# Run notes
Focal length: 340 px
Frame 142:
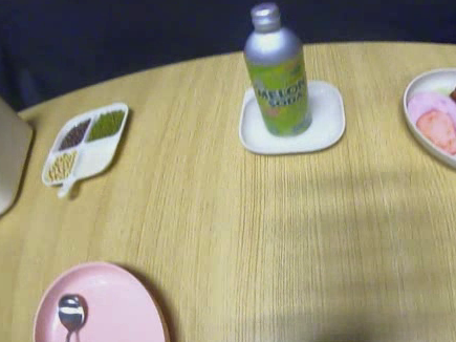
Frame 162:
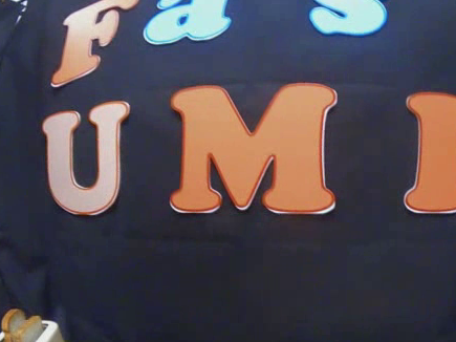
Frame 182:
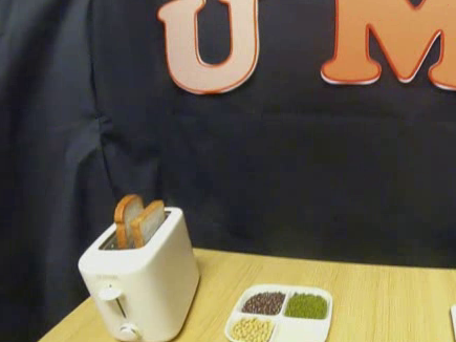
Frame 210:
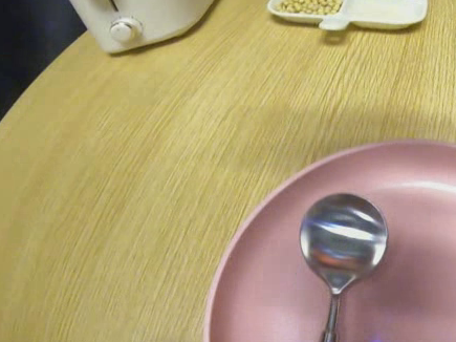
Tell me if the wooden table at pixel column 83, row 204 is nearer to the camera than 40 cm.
yes
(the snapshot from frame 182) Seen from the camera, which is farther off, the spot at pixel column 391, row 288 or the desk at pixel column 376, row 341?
the spot at pixel column 391, row 288
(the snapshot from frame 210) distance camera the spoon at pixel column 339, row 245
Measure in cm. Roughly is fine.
approx. 15 cm
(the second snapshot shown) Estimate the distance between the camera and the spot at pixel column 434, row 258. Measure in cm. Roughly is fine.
approx. 61 cm
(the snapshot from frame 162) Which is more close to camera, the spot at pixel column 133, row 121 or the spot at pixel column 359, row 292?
the spot at pixel column 359, row 292
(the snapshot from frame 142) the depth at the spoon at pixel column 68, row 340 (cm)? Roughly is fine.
approx. 34 cm
